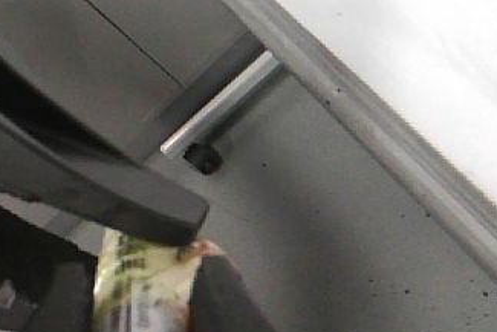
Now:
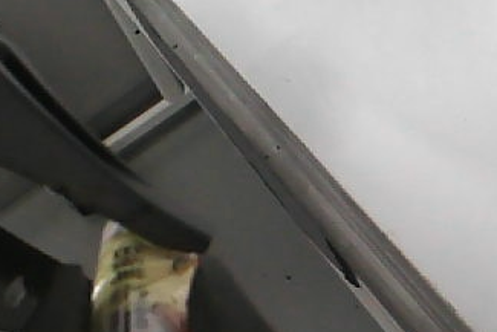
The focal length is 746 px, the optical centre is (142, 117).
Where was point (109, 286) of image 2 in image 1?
moved
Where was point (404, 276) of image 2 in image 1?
[488, 220]
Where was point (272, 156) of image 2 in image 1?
[335, 101]
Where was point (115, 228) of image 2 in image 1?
moved
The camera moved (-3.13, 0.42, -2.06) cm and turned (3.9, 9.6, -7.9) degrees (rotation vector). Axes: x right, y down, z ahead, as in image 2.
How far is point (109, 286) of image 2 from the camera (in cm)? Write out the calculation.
In image 1: it moved, so can't triangulate
Depth by eye ≈ 11.2 cm
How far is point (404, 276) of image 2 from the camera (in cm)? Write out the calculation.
In image 1: (488, 220)
Lens distortion: small
Corrected for the turn = (488, 220) rotated by (-3.9, -9.6, 7.9) degrees = (330, 301)
Disparity in x = 330 - 404 = -74 px
Pixels from centre = 330 - 142 = 188 px
Depth = (focal length · move right - pixels from centre · move ahead) / disparity = (746 · (-3.13) - 188 · (-2.06)) / (-74) = (-2334.98 - (-387.28)) / (-74) = -1947.7 / (-74) = 26.3 cm
